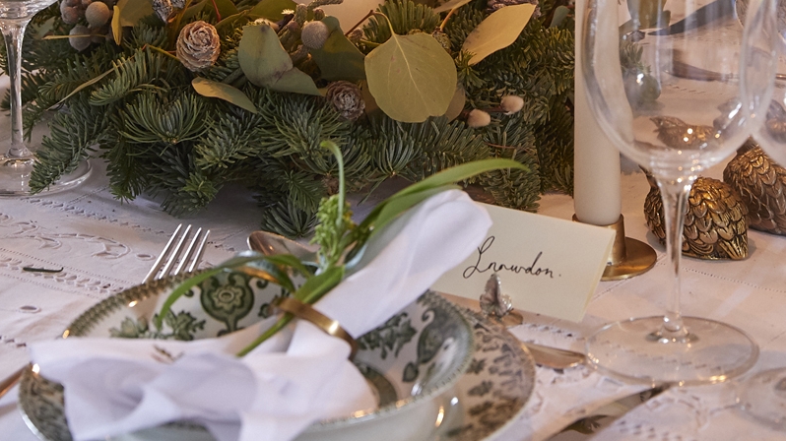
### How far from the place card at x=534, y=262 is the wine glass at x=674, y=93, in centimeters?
About 14.2cm

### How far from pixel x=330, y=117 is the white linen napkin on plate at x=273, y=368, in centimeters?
About 24.5cm

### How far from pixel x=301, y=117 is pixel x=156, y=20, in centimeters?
About 10.8cm

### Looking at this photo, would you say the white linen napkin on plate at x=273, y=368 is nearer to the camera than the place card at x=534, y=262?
Yep

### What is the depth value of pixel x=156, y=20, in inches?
About 49.4in

